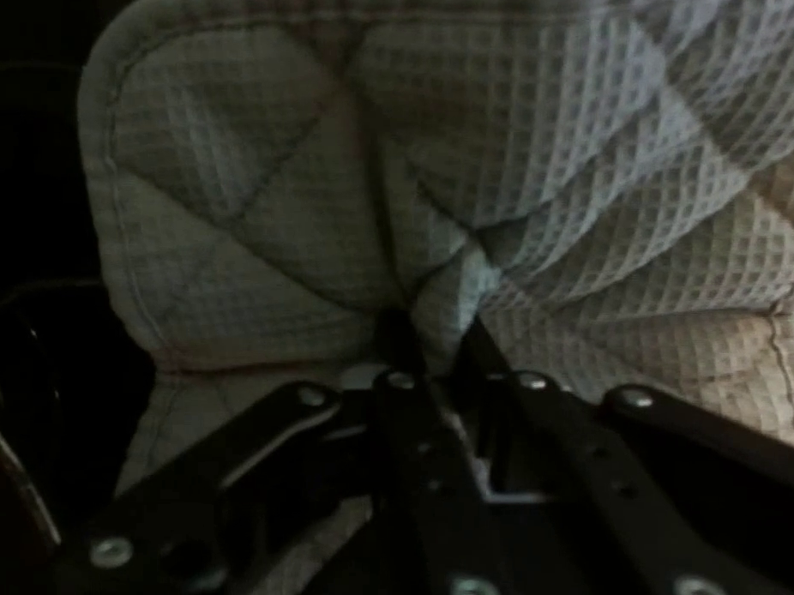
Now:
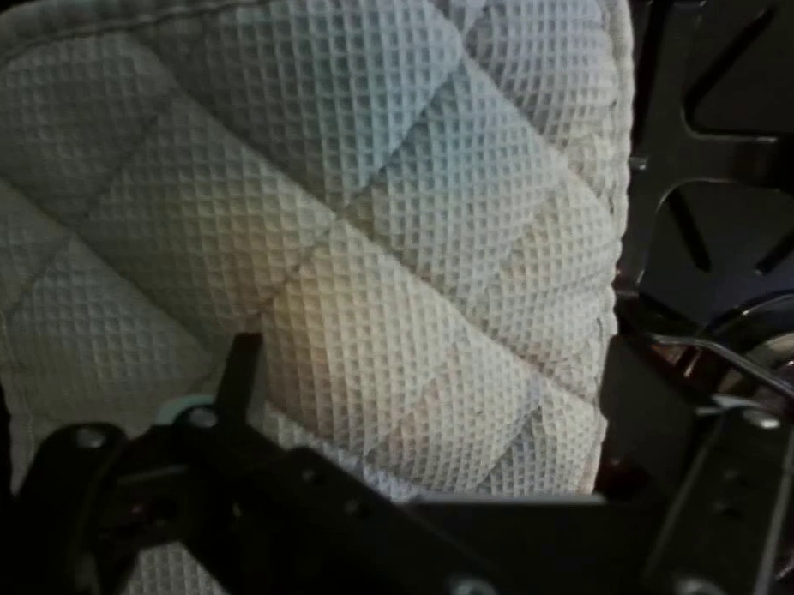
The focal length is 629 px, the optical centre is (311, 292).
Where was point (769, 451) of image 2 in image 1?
on the gripper
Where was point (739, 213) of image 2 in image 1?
out of view
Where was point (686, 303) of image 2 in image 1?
out of view
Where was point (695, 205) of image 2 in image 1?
out of view
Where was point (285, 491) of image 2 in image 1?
on the gripper
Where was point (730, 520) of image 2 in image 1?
on the gripper
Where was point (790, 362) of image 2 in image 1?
out of view
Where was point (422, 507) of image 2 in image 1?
on the gripper
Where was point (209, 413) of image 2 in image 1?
on the gripper
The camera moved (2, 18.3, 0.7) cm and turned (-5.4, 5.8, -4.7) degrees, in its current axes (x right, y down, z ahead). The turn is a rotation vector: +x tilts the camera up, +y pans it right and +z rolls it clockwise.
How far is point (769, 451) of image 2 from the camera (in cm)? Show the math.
In image 1: it moves with the camera, so can't triangulate
Depth ≈ 10.4 cm
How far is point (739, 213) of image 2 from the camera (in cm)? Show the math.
In image 1: out of view, so can't triangulate
Depth ≈ 33.2 cm
